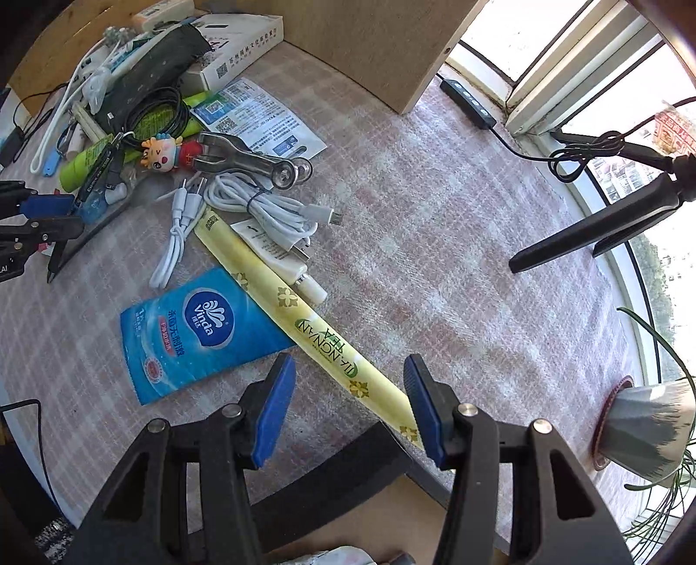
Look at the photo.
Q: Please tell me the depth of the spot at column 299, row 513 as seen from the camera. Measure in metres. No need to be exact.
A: The spot at column 299, row 513 has a depth from the camera of 0.10 metres.
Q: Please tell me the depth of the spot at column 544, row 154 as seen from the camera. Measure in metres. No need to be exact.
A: The spot at column 544, row 154 has a depth from the camera of 0.21 metres.
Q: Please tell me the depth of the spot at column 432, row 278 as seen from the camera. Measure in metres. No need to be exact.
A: The spot at column 432, row 278 has a depth from the camera of 0.17 metres.
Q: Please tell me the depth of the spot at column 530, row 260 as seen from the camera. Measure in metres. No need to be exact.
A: The spot at column 530, row 260 has a depth from the camera of 0.17 metres.
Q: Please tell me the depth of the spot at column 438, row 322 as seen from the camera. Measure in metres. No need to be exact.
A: The spot at column 438, row 322 has a depth from the camera of 0.17 metres.
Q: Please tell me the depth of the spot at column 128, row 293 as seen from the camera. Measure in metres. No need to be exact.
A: The spot at column 128, row 293 has a depth from the camera of 0.14 metres.
